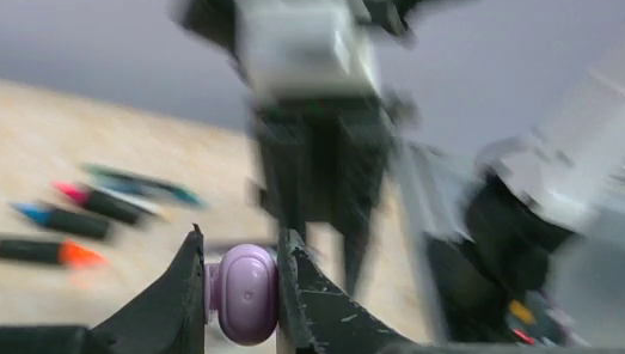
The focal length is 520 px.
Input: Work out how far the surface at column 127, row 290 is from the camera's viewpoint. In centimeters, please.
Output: 43.9cm
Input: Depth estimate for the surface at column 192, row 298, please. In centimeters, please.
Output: 10.0cm
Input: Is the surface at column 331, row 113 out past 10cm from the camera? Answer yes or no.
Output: yes
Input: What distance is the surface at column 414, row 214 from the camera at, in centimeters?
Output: 65.8cm
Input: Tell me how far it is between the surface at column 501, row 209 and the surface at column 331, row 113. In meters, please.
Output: 0.268m
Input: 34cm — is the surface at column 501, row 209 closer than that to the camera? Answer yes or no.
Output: no
